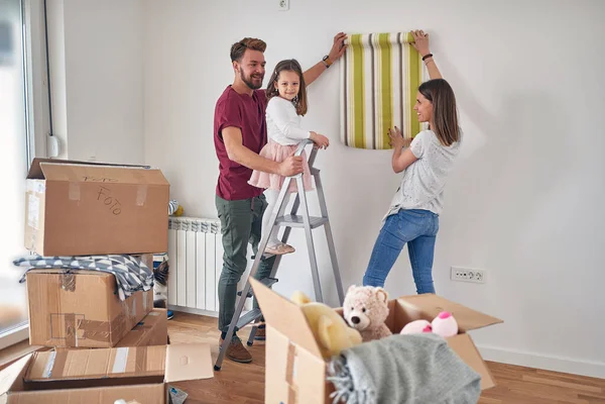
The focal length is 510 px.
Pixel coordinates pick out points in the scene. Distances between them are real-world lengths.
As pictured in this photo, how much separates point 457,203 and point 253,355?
1358mm

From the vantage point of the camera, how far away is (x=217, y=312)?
3.30 metres

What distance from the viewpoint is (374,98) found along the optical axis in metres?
2.82

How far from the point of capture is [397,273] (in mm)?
2877

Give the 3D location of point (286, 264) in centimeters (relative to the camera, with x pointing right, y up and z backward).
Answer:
(-10, -38, -314)

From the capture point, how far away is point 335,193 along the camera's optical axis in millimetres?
2982

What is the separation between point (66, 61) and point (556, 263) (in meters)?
2.80

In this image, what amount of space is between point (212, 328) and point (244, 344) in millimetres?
335

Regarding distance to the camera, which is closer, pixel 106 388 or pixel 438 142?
pixel 106 388

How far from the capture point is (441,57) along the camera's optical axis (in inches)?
106

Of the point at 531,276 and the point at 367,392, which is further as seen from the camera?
the point at 531,276

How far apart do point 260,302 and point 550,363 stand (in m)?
2.00

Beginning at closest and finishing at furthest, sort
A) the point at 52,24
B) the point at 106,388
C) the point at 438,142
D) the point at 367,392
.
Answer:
1. the point at 367,392
2. the point at 106,388
3. the point at 438,142
4. the point at 52,24

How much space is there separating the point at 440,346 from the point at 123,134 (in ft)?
8.53

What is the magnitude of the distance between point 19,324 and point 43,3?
1735mm

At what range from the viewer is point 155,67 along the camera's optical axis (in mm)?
3359

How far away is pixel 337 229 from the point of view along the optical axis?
300cm

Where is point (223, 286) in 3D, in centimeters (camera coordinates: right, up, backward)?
(-41, -44, -268)

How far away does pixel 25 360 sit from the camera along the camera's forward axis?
1862mm

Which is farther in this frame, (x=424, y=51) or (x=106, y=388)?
(x=424, y=51)

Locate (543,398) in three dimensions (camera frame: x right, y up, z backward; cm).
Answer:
(111, -90, -236)

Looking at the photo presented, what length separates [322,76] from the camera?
293 centimetres

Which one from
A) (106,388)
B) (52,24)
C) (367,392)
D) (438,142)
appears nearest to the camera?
(367,392)
